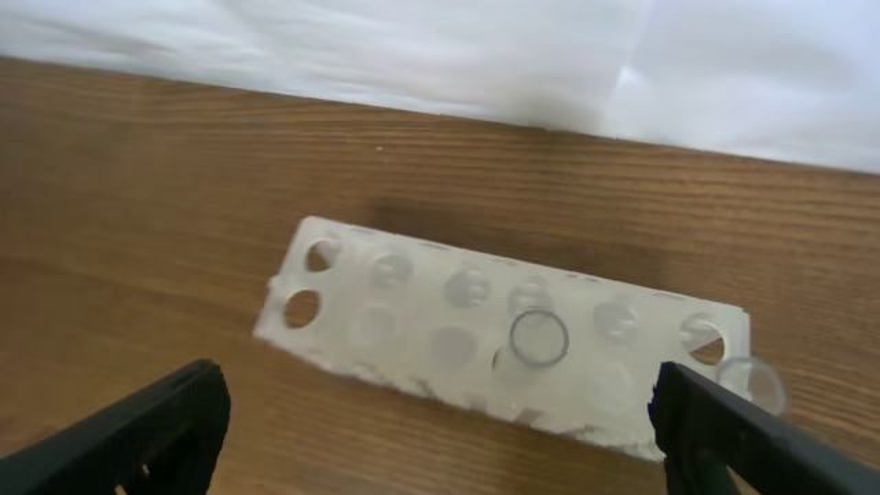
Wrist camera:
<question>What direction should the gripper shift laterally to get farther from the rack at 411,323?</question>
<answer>right</answer>
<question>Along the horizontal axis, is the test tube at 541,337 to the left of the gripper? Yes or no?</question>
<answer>no</answer>
